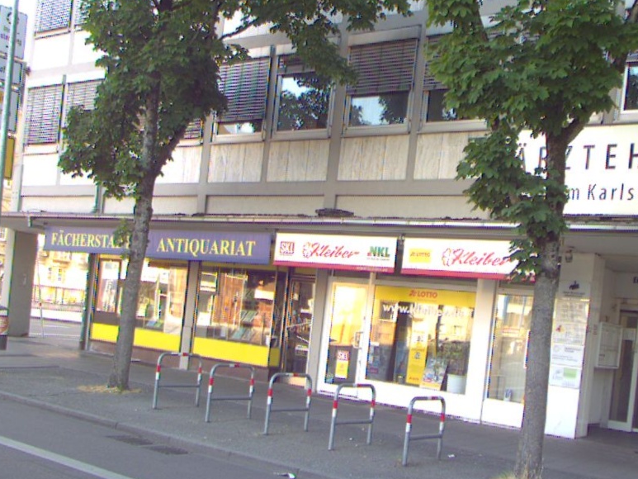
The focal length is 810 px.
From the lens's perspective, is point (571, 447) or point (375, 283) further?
point (375, 283)

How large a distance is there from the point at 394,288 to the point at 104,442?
7.34m

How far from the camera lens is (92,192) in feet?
68.8

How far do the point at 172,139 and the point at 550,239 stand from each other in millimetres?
7216

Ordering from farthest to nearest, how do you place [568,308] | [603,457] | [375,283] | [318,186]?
[318,186], [375,283], [568,308], [603,457]

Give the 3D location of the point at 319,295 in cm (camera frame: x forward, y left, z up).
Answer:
(1623, -2, -108)

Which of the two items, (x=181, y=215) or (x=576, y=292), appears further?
(x=181, y=215)

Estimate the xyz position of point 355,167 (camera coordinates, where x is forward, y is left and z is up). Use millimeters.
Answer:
(16204, -713, 1333)

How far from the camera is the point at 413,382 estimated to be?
1530cm

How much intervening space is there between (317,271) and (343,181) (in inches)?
70.3

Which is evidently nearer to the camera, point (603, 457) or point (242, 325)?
point (603, 457)

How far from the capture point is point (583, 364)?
1289 cm

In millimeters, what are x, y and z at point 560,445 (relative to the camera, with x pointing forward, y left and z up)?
(12169, -3710, -3028)

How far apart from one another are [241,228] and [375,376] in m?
4.21

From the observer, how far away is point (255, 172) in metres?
17.7

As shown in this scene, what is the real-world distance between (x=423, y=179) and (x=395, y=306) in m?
3.77

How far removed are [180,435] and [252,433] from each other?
107 cm

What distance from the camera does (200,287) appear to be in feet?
60.1

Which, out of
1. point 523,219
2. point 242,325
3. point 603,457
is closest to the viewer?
point 523,219

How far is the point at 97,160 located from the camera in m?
15.8

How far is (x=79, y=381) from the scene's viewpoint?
14.5 metres

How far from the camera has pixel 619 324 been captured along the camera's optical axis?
15.0 metres

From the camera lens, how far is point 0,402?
11.5 metres
